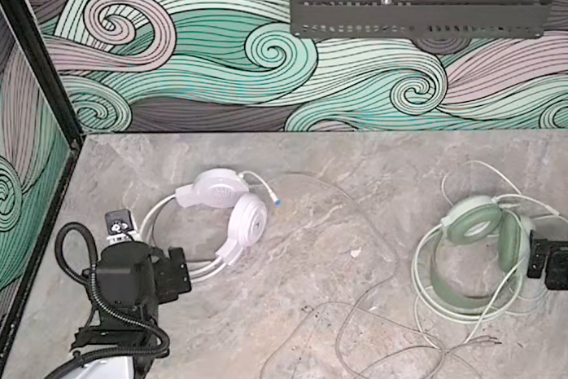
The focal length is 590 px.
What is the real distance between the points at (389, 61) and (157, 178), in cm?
51.1
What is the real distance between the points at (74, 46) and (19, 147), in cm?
21.9
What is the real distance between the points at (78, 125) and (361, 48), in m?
0.624
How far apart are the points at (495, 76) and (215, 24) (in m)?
0.562
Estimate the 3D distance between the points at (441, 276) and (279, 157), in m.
0.412
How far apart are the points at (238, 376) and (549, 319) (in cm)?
51.4
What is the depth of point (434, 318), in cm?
97.3
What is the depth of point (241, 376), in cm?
92.0
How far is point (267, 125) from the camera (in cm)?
125.8
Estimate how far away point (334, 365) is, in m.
0.924
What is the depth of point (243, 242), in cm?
101.4
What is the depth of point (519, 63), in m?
1.167
